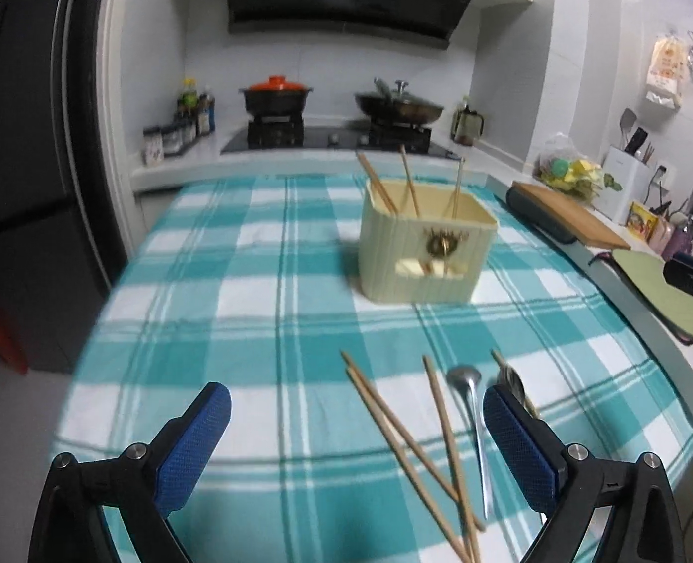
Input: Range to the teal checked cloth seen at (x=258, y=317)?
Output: ~0.355 meters
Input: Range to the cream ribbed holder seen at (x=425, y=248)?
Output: ~0.343 meters
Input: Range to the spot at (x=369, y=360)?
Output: ~0.318 meters
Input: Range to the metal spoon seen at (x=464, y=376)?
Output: ~0.289 meters
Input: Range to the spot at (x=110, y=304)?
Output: ~0.343 meters
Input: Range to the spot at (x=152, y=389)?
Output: ~0.257 meters
